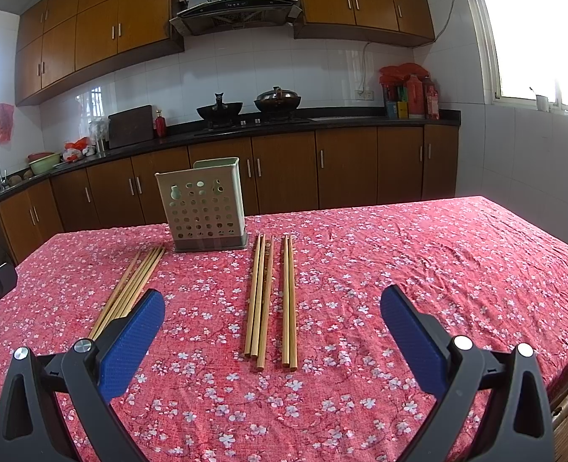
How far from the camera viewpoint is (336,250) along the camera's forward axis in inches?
15.99

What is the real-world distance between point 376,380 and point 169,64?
2.23 metres

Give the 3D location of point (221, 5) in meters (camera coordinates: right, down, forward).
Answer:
(-0.375, -1.387, 1.123)

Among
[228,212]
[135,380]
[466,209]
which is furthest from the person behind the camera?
[466,209]

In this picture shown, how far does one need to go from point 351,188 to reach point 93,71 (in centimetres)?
214.5

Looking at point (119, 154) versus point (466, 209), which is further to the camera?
point (119, 154)

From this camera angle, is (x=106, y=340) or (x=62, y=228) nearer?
(x=106, y=340)

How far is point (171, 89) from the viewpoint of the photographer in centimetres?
167.9

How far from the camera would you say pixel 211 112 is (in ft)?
4.84

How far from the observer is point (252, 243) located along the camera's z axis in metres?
0.45

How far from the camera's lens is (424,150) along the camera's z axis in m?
1.56

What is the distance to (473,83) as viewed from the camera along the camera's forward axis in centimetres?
122.8

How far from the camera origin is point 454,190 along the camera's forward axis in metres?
1.73

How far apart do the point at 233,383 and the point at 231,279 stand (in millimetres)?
166

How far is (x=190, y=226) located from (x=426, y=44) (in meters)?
2.36

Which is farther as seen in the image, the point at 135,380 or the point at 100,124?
the point at 100,124

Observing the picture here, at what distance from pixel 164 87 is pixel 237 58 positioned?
2.039 feet

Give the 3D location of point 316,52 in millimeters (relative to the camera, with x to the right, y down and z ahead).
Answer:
(278, -1414, 1705)

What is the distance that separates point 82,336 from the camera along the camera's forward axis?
232 millimetres

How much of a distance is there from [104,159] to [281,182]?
3.758 feet

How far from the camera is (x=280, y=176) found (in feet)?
5.01

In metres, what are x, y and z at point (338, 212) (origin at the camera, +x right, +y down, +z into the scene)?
(0.117, -0.039, 0.546)

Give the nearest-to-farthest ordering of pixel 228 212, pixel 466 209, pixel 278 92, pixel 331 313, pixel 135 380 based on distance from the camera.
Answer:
pixel 135 380 → pixel 331 313 → pixel 228 212 → pixel 466 209 → pixel 278 92
